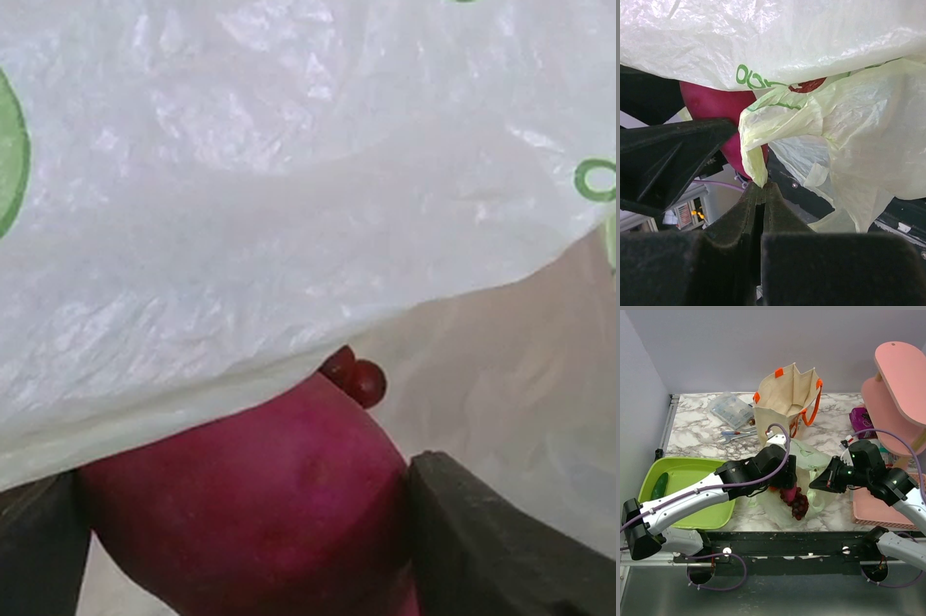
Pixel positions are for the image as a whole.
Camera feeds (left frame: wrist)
Pixel [480, 223] nearer to the lens than pixel [189, 45]?

No.

What's the spatial distance between the purple-red sweet potato at [264, 541] and the grocery bag at [248, 151] in inches?

2.3 in.

How far off is pixel [189, 45] from pixel [227, 248] in inches?

1.1 in.

How far does the purple-red sweet potato at [264, 541] lie from the point of view of this shot in inches?

4.5 in.

Estimate how far from the lens the grocery bag at [248, 151] is. Give it in inches.

4.2 in.

What is the distance between pixel [501, 22] and pixel [480, 223], measured point to point in inches?

1.3 in.

